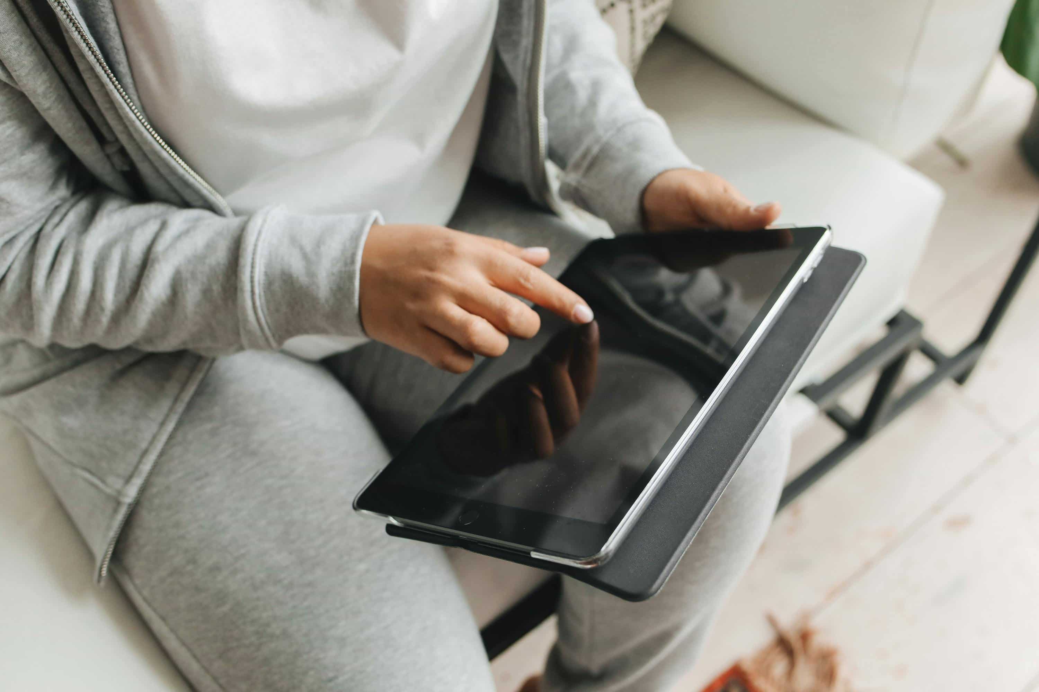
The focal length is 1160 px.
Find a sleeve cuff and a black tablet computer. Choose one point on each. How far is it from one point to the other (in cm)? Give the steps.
Sleeve cuff: pixel (308, 275), depth ≈ 56.8 cm
Black tablet computer: pixel (595, 393), depth ≈ 57.7 cm
Offset across the image ≈ 15.3 cm
Depth offset = 57.7 − 56.8 = 0.9 cm
Straight-line distance = √(offset across the image² + depth offset²) = √(15.3² + 0.9²) = 15.3 cm
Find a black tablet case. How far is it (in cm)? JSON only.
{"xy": [707, 446], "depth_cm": 54.3}
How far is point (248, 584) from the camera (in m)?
0.589
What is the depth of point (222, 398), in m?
0.633
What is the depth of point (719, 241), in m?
0.624
